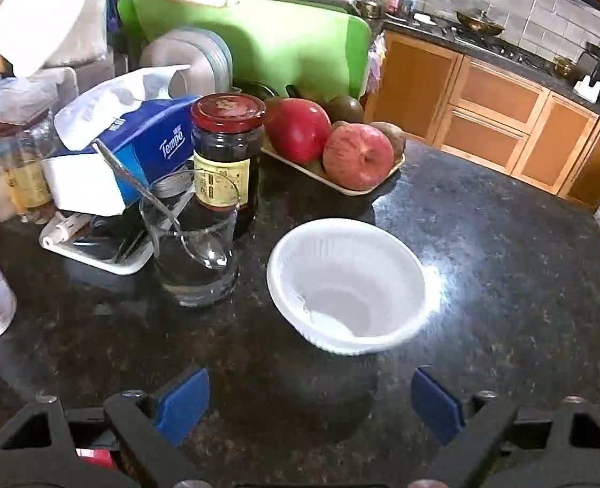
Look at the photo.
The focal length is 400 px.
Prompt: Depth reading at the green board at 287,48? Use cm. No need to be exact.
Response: 56

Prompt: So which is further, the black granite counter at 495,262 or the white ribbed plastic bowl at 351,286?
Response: black granite counter

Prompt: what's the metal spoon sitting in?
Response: a clear glass

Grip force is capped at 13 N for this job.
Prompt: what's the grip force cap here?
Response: 13 N

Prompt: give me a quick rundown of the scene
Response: It's a kitchen with a dark speckled countertop, and an empty white bowl sits in the open near the gripper. Behind it are a glass with a spoon, a dark jar, a blue tissue pack and some fruit on a tray. Wooden cabinets and a stove are in the background.

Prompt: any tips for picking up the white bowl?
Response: Pinch it lightly by the rim, since the wall looks thin and could flex.

